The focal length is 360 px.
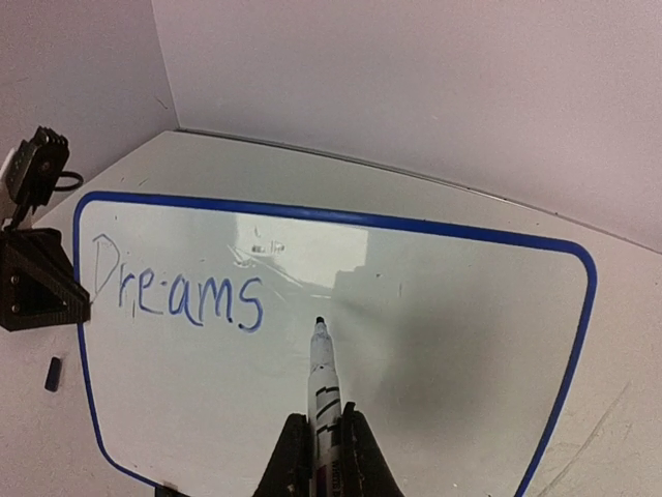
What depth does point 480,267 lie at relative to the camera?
14.9 centimetres

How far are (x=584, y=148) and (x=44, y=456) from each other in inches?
29.67

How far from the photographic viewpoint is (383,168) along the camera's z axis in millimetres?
615

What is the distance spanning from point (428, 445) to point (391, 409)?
3.3 centimetres

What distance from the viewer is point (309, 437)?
0.258 ft

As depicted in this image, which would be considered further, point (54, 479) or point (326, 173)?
point (326, 173)

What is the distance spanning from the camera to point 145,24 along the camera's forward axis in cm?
61.9

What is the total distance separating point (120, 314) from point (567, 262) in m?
0.241

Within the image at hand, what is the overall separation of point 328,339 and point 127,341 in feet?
0.439

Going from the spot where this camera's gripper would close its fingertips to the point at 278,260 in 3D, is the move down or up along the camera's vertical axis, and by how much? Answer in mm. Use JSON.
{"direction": "up", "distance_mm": 46}

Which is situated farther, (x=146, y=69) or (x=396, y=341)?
(x=146, y=69)

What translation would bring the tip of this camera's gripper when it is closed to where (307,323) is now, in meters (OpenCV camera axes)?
(-0.009, -0.017, 0.072)

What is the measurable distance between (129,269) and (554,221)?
1.741ft

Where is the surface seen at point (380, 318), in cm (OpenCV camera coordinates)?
(2.6, 3.1, 16.0)

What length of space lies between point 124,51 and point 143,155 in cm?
24.3

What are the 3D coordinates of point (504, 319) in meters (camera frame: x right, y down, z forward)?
(0.085, 0.032, 0.151)

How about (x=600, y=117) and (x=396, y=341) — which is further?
(x=600, y=117)

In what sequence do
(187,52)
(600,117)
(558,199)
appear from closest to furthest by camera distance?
(600,117)
(558,199)
(187,52)

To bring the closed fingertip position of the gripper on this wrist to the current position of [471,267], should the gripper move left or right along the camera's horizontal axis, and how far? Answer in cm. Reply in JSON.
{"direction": "right", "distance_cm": 6.4}

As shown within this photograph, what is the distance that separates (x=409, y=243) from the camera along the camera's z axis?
0.152 meters

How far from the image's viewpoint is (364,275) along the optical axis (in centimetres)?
15.8

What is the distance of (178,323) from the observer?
0.179m

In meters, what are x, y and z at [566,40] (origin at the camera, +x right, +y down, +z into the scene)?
(0.308, -0.264, 0.324)

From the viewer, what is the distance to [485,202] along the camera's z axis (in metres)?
0.489

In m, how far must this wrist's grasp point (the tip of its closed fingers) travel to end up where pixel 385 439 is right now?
0.095

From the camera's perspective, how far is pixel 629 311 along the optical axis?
0.323 metres

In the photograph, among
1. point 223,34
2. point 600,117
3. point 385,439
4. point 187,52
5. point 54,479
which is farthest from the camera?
point 187,52
